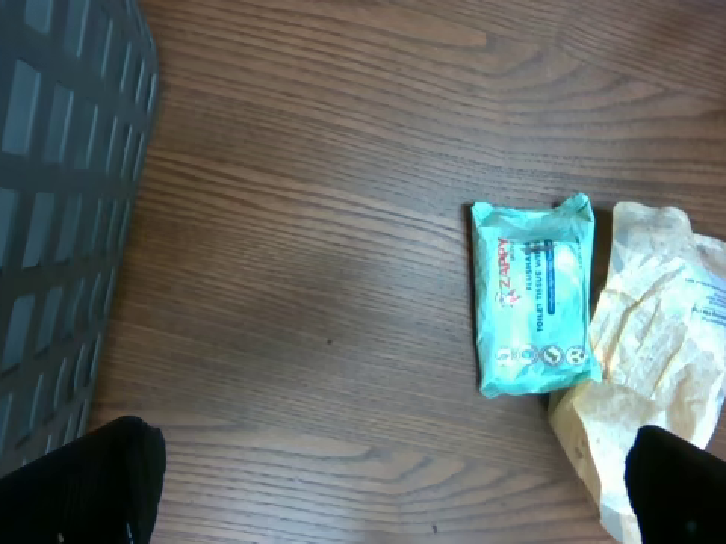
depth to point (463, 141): 319 millimetres
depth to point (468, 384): 334 millimetres
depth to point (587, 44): 318 millimetres
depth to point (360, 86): 313 millimetres
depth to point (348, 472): 335 millimetres
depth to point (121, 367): 321 millimetres
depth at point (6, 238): 157 millimetres
